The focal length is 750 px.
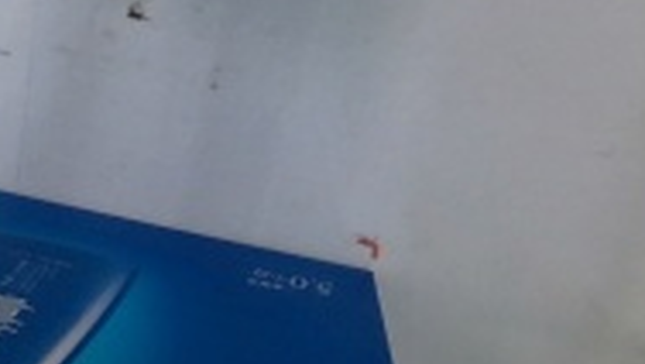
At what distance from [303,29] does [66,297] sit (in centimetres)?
13.5

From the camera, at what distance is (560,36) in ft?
0.981

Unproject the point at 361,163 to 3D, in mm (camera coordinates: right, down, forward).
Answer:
(16, -8, 311)

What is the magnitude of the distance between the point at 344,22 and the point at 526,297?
0.456 ft

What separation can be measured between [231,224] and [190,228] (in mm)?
18

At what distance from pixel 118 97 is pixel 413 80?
0.120m

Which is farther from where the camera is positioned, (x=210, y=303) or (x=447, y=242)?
(x=447, y=242)

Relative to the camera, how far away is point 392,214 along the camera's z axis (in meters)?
0.317

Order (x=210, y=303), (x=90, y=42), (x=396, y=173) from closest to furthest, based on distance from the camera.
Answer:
(x=210, y=303) < (x=90, y=42) < (x=396, y=173)

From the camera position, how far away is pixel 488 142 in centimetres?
31.0

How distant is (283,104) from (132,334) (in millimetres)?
115

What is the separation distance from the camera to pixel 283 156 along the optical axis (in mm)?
309

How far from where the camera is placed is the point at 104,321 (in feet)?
0.765

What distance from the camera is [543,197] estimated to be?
12.50 inches

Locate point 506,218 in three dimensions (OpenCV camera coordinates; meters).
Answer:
(0.075, 0.014, 0.319)

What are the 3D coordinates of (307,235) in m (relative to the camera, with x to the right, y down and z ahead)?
(-0.007, 0.022, 0.319)

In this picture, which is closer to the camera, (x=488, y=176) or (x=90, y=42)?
(x=90, y=42)

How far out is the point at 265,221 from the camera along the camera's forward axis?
0.316m

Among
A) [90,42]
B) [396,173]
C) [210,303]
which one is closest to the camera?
[210,303]

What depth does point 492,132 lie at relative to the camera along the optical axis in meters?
0.309

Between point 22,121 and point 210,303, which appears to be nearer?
point 210,303

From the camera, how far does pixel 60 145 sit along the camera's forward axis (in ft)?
0.997

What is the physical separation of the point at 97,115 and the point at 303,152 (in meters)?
0.087
